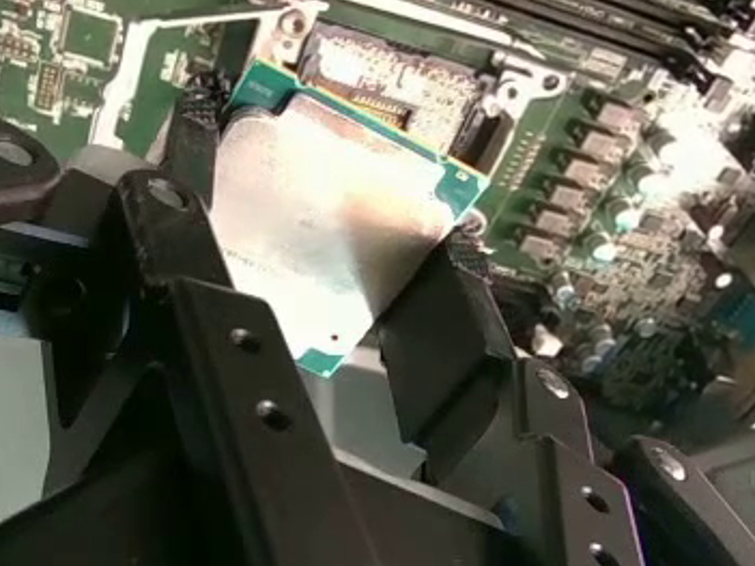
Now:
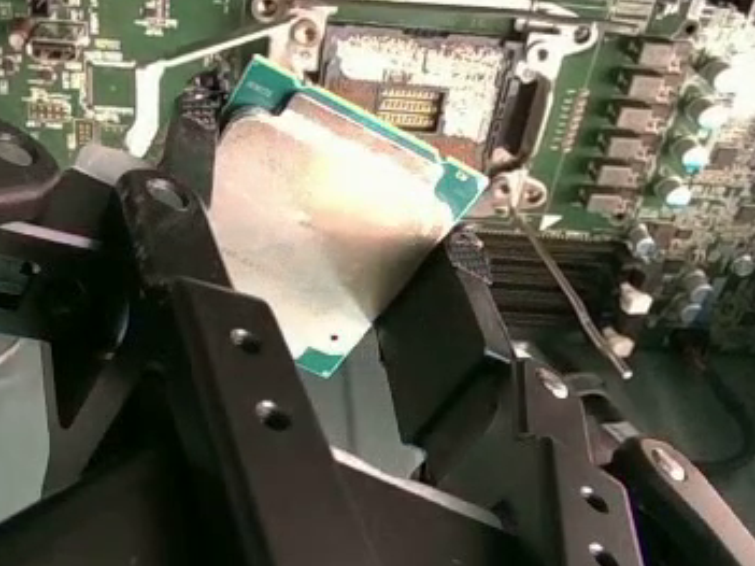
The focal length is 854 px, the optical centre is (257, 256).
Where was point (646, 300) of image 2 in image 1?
[556, 344]
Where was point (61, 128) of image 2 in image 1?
[25, 66]
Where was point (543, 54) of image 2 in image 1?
[512, 93]
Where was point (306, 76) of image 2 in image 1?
[288, 68]
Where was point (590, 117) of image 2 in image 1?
[541, 162]
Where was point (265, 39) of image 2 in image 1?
[253, 22]
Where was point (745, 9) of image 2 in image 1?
[703, 90]
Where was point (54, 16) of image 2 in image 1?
out of view
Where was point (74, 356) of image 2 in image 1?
on the gripper
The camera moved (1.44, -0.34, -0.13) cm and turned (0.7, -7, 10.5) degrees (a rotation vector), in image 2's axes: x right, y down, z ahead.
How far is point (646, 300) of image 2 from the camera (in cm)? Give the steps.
In image 1: (556, 344)
Lens distortion: small
With the camera's turn undone = (556, 344) rotated by (-0.7, 7, -10.5) degrees = (692, 291)
Shift in x = 692 - 646 = 46 px
Pixels from centre = 692 - 257 = 435 px
Depth = (focal length * move right - pixels from centre * move ahead) / shift = (854 * 1.44 - 435 * (-0.13)) / 46 = (1229.76 - (-56.55)) / 46 = 1286.31 / 46 = 28.0 cm
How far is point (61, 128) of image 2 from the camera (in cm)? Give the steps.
In image 1: (25, 66)
Lens distortion: small
With the camera's turn undone = (25, 66) rotated by (-0.7, 7, -10.5) degrees = (105, 117)
Shift in x = 105 - 61 = 44 px
Pixels from centre = 105 - 257 = -152 px
Depth = (focal length * move right - pixels from centre * move ahead) / shift = (854 * 1.44 - (-152) * (-0.13)) / 44 = (1229.76 - 19.76) / 44 = 1210 / 44 = 27.5 cm
